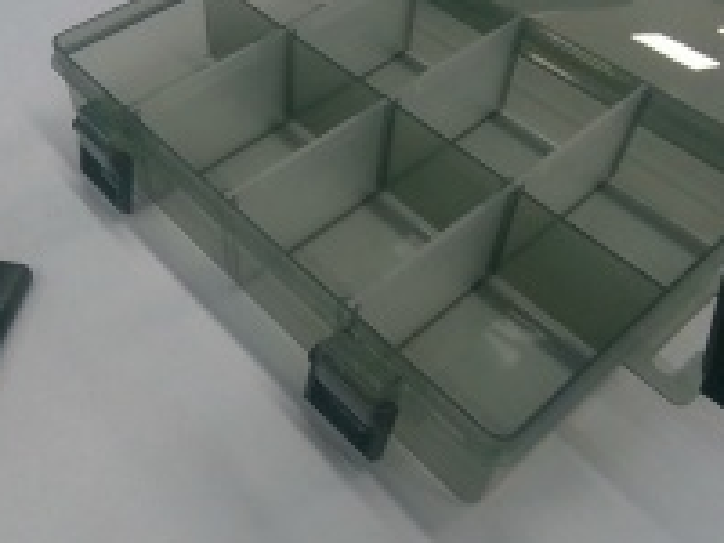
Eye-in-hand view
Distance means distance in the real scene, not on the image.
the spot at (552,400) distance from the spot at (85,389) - 12.7 cm
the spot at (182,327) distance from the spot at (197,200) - 4.0 cm
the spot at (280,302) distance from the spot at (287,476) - 4.7 cm
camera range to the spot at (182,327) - 23.5 cm
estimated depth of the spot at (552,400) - 18.1 cm
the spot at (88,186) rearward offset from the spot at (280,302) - 4.7 cm
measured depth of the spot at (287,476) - 21.0 cm
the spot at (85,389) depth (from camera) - 21.9 cm
